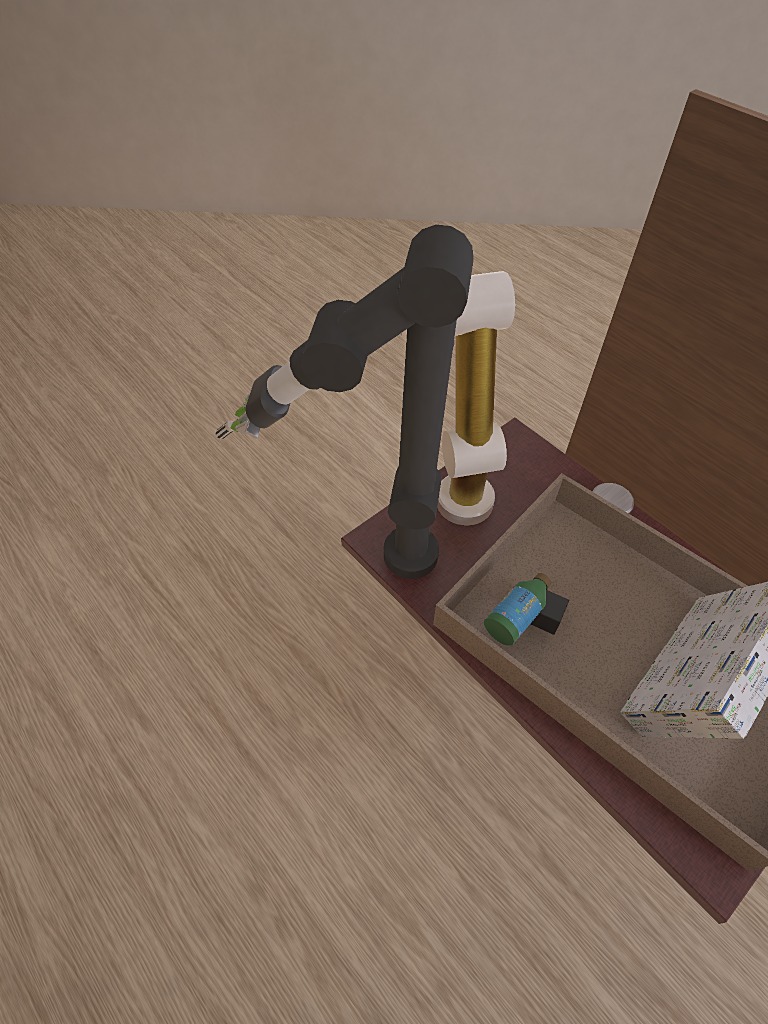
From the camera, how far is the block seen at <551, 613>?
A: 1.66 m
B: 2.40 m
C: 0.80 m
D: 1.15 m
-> D
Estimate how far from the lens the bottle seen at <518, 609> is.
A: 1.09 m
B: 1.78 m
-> A
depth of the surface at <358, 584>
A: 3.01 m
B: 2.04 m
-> B
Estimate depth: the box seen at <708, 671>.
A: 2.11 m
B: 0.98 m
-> B
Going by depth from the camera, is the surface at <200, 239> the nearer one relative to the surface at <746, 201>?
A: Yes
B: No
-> B
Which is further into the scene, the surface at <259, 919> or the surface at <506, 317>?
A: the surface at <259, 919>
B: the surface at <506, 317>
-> A
